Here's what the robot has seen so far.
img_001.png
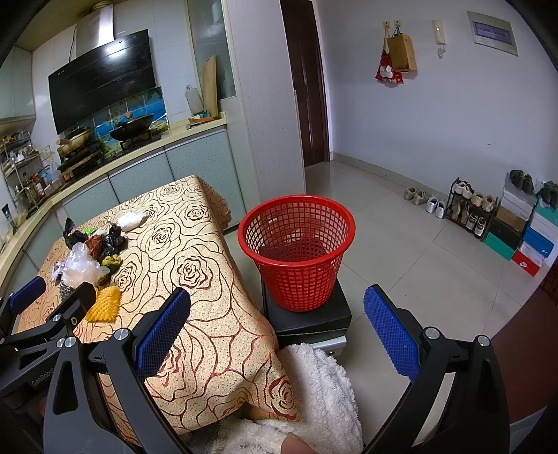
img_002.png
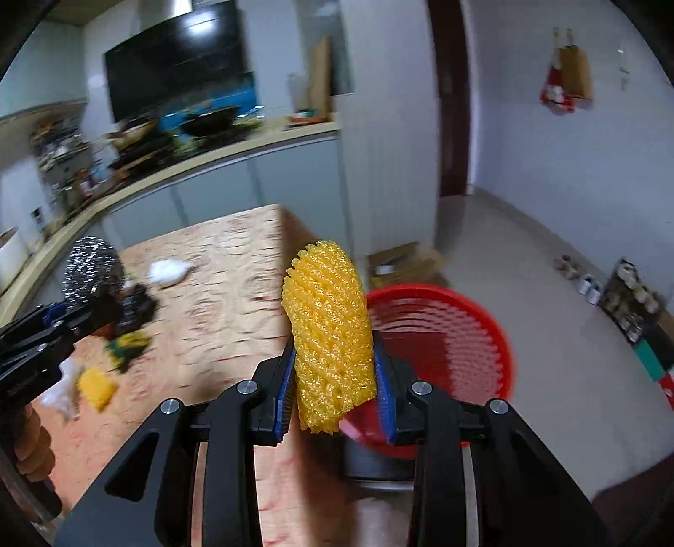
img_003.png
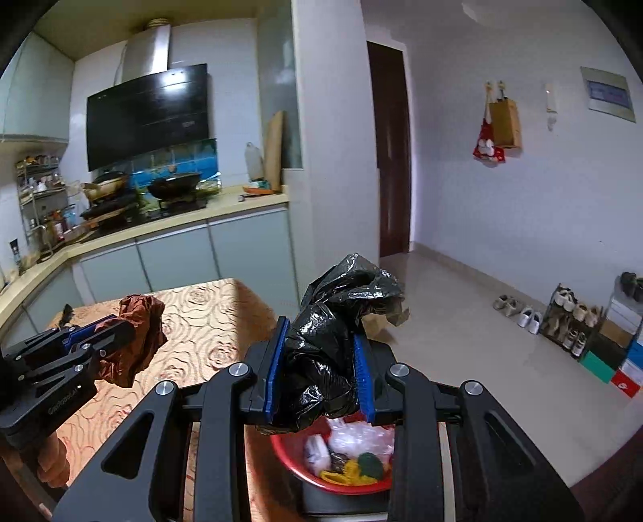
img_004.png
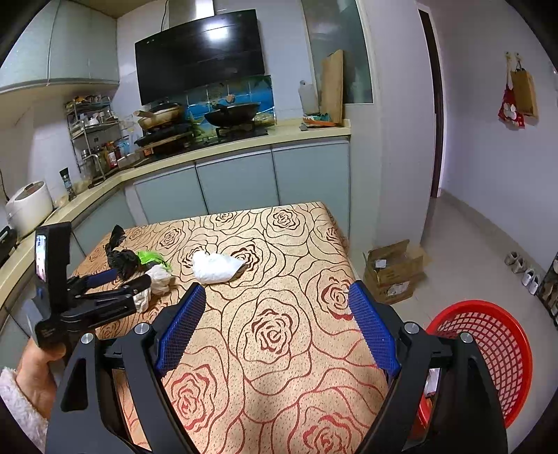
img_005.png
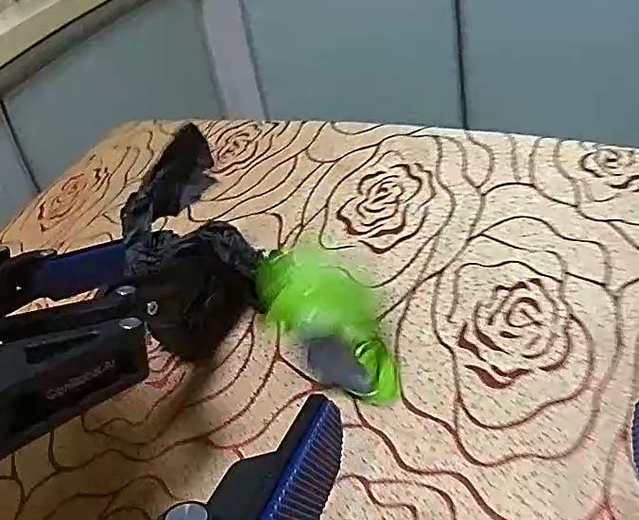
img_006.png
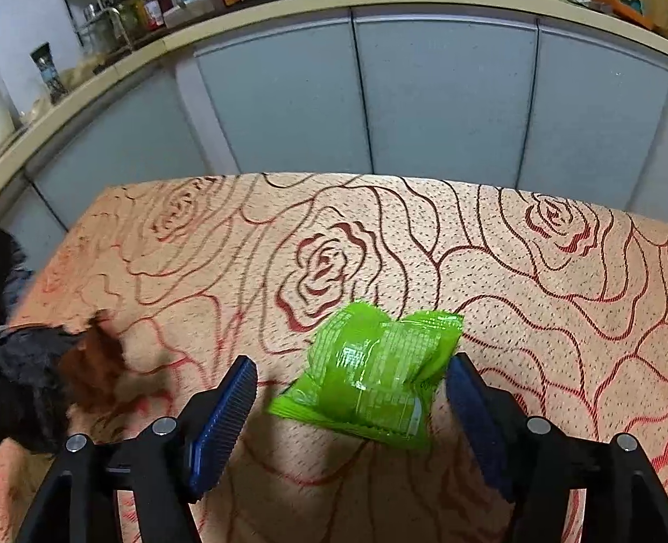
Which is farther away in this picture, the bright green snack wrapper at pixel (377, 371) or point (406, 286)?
point (406, 286)

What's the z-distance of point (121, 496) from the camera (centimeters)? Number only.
10.7

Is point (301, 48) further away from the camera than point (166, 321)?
Yes

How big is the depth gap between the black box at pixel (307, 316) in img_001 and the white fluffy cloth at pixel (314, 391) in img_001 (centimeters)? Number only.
18.2

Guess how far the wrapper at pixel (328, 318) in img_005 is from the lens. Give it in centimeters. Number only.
21.8

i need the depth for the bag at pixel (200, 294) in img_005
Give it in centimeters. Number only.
24.5

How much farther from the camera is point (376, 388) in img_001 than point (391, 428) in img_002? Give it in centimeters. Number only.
52.5

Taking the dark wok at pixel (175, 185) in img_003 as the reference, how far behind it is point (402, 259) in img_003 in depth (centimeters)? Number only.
118.3

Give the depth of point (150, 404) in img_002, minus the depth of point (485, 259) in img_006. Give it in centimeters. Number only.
5.2

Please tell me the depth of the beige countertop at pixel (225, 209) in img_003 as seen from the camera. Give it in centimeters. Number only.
102.8

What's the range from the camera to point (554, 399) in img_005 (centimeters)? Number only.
20.2

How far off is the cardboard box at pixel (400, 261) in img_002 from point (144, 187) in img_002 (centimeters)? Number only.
117.2

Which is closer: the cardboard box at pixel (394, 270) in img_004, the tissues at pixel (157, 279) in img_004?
tissues

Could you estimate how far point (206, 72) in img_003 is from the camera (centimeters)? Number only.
104.2

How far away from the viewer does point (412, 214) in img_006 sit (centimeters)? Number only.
18.2

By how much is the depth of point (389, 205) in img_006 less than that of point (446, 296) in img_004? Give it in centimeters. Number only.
67.8

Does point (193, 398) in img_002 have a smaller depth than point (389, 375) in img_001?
Yes

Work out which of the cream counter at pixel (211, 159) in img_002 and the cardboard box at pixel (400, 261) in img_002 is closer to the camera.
cream counter

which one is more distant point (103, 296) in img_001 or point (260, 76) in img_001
point (260, 76) in img_001

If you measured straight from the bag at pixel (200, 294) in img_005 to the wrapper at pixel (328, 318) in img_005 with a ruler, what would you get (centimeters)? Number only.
6.1

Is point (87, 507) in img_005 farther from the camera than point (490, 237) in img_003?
No

